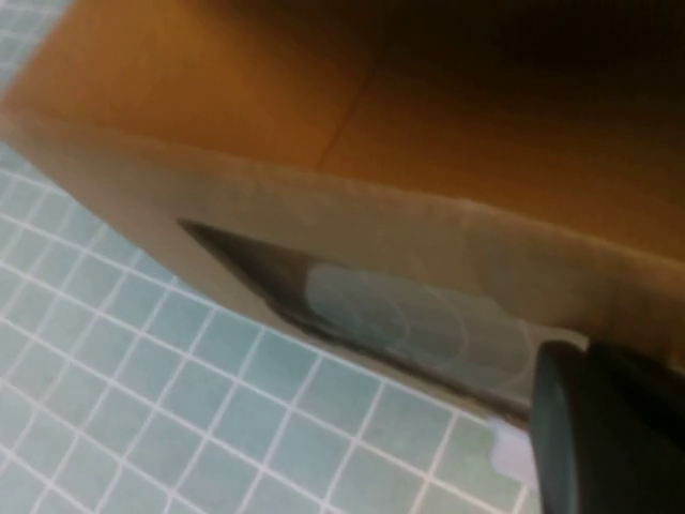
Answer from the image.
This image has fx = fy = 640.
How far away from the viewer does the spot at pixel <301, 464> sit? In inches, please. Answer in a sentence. The depth of the spot at pixel <301, 464> is 15.9in.
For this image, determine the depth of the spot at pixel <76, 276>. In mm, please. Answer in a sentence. The camera sees the spot at pixel <76, 276> at a depth of 545mm.
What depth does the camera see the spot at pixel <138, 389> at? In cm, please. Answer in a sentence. Seen from the camera, the spot at pixel <138, 389> lies at a depth of 47.3cm.
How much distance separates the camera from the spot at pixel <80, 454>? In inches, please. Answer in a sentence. The camera is separated from the spot at pixel <80, 454> by 18.2in.
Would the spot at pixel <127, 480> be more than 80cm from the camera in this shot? Nope
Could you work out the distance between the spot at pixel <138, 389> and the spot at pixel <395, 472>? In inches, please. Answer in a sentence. Measured point to point, the spot at pixel <138, 389> and the spot at pixel <395, 472> are 8.0in apart.
